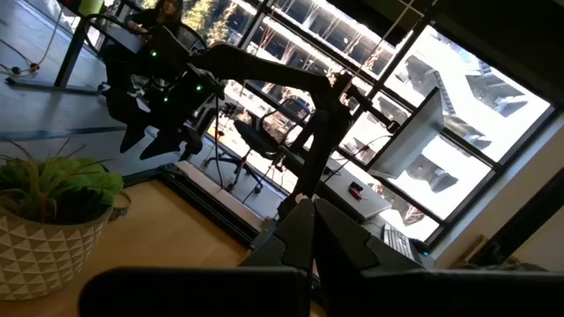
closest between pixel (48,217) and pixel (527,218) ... pixel (48,217)
